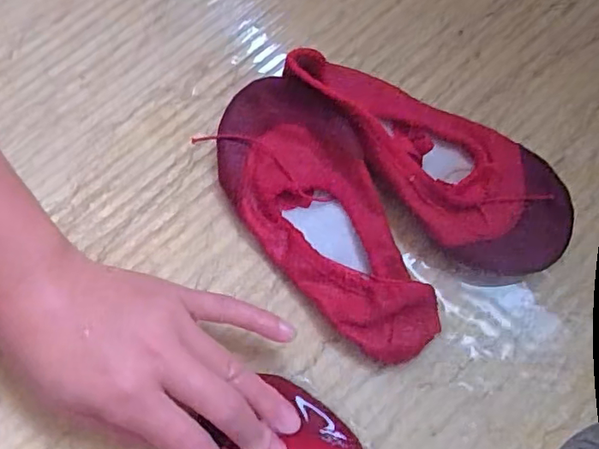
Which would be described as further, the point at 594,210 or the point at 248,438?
the point at 594,210

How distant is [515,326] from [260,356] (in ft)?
0.46

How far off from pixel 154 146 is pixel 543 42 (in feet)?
0.84

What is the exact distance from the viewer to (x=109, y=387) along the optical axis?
0.24m

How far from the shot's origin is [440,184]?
310 mm

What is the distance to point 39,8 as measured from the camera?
375 millimetres

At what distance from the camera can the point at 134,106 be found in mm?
352

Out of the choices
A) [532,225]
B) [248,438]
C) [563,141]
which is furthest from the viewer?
[563,141]

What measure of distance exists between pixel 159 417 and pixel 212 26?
9.78 inches

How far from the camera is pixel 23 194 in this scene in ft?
0.84

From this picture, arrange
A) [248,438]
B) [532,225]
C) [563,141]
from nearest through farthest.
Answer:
[248,438] < [532,225] < [563,141]

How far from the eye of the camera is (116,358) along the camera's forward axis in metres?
0.25

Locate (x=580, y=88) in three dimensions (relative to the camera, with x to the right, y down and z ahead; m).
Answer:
(0.176, -0.085, 0.353)

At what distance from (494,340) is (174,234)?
0.620 ft

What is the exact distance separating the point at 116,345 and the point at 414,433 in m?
0.16

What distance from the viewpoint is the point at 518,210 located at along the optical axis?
1.025ft

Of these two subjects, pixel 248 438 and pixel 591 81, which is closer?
pixel 248 438

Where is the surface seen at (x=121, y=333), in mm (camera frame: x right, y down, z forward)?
(-81, 50, 256)

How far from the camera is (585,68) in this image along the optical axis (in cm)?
35.8

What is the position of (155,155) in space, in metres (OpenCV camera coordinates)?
(-0.087, -0.042, 0.342)

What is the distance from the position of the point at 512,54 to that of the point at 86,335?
0.30 m

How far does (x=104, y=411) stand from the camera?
24.6 cm

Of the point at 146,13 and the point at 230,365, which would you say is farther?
the point at 146,13
